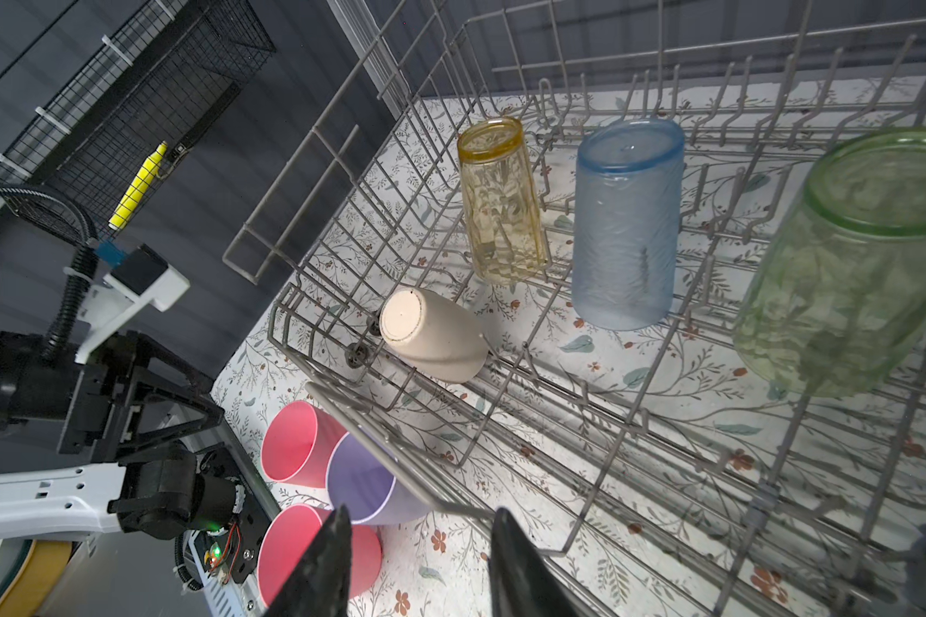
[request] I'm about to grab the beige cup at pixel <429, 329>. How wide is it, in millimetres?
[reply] Just about 66 millimetres.
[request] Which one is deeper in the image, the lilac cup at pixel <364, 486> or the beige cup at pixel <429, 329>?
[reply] The lilac cup is farther.
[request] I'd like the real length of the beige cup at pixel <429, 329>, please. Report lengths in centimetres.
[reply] Approximately 11.5 centimetres.
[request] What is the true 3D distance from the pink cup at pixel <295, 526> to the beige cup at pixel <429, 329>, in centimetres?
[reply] ~23.1 centimetres
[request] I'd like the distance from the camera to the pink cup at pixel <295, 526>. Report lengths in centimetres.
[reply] The depth is 36.2 centimetres.
